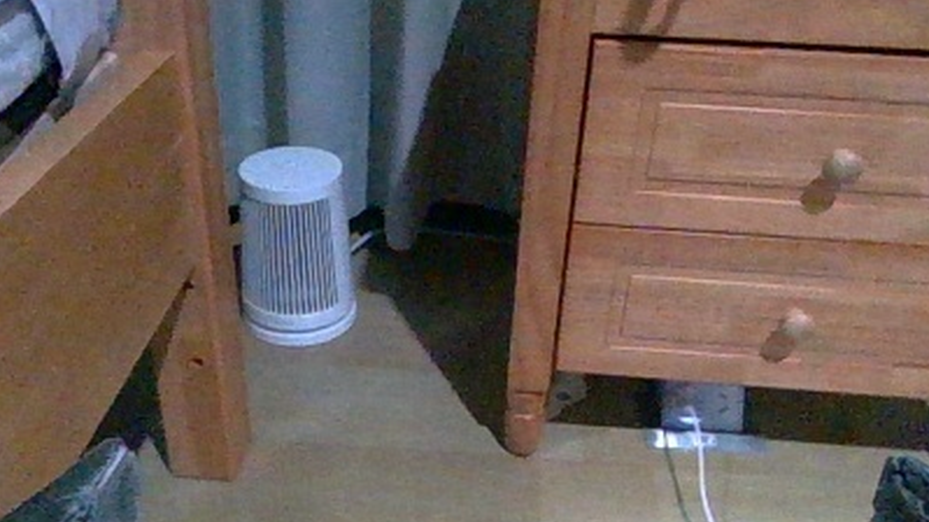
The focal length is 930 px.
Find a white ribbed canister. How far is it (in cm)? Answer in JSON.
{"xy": [296, 252], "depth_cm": 94.0}
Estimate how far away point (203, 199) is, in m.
0.668
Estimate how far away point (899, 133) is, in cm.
66.9
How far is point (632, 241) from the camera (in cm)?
74.5
